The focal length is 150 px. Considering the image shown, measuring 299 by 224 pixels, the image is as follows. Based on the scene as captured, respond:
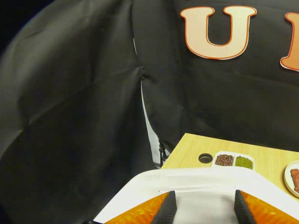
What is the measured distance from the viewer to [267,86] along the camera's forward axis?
47.5cm

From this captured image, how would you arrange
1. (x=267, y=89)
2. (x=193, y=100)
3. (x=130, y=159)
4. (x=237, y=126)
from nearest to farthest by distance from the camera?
(x=267, y=89)
(x=237, y=126)
(x=193, y=100)
(x=130, y=159)

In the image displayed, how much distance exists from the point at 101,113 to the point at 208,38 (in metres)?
0.615

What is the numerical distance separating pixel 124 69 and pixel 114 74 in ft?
0.246

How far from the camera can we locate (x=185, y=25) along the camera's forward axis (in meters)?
0.608

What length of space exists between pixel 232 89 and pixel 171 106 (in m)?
0.408

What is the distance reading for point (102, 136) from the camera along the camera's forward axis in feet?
2.467

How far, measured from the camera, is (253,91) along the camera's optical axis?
1.727 ft

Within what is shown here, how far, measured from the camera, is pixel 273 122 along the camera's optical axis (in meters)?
0.513

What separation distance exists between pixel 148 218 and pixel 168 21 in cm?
84.0

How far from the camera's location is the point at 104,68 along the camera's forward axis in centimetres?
70.5

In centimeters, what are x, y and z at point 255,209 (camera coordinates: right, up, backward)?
(7.9, -9.2, -7.6)

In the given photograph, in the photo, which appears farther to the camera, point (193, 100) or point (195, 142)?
point (193, 100)

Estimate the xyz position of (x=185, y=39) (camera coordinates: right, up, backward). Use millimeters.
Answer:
(136, 397, -644)

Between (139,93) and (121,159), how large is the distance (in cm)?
46.5

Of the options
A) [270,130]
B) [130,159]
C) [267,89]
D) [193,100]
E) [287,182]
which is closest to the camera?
[287,182]

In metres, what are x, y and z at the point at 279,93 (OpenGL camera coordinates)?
(0.510, 0.114, -0.447)

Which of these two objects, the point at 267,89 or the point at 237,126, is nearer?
the point at 267,89

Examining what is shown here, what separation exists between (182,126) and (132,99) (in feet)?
1.198

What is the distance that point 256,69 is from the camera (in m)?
0.481

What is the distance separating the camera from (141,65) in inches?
34.33

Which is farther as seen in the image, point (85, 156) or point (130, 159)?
point (130, 159)

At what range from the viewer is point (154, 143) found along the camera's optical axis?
3.883 feet
